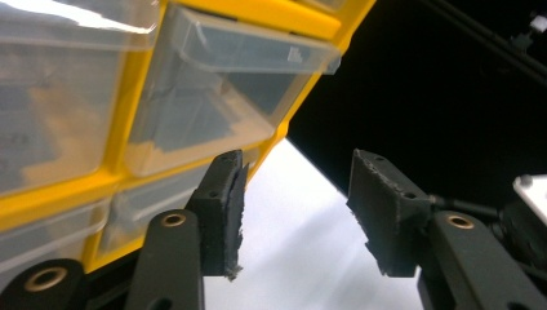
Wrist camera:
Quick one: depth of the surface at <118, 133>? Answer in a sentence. From the lens, the surface at <118, 133> is about 11.3 centimetres away.
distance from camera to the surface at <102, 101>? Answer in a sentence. The surface at <102, 101> lies at roughly 10.0 centimetres from the camera.
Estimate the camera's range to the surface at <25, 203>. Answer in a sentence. Looking through the camera, the surface at <25, 203> is about 10.5 centimetres away.
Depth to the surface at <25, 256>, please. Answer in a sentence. The surface at <25, 256> appears at a camera distance of 11.3 centimetres.
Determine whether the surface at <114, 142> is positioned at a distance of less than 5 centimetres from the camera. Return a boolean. False
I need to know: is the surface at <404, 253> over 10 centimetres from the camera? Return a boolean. False
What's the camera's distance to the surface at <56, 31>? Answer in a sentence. The camera's distance to the surface at <56, 31> comes out to 6.6 centimetres.
